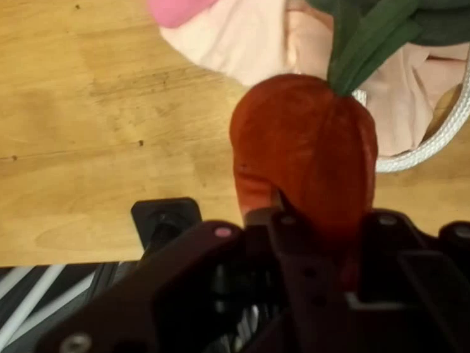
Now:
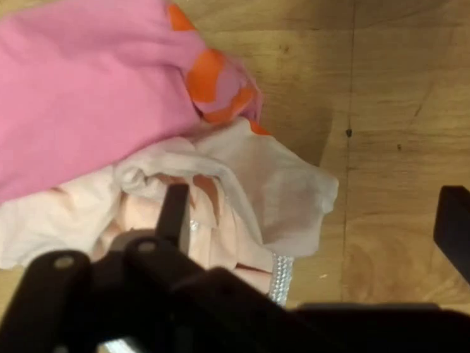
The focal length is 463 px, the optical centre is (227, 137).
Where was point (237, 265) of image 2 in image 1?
[428, 57]
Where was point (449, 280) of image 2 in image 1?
out of view
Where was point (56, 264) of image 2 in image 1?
on the gripper
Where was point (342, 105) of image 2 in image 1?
out of view
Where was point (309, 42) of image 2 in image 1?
out of view
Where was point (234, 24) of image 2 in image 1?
out of view
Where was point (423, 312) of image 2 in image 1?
on the gripper
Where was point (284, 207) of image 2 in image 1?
out of view
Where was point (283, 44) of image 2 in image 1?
out of view
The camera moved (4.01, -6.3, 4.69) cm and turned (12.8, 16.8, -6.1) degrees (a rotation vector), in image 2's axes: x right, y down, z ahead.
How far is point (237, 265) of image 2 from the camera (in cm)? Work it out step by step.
In image 1: (428, 57)
Lens distortion: small
Corrected for the turn = (428, 57) rotated by (-12.8, -16.8, 6.1) degrees = (281, 177)
Parallax in y = 177 - 265 = -88 px
Pixels from centre = 177 - 137 = 40 px
Depth = (focal length * move down - pixels from centre * move ahead) / parallax = (463 * (-6.3) - 40 * 4.69) / (-88) = (-2916.9 - 187.6) / (-88) = -3104.5 / (-88) = 35.3 cm
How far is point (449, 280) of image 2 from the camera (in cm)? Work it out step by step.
In image 1: out of view, so can't triangulate
Depth ~ 38.9 cm
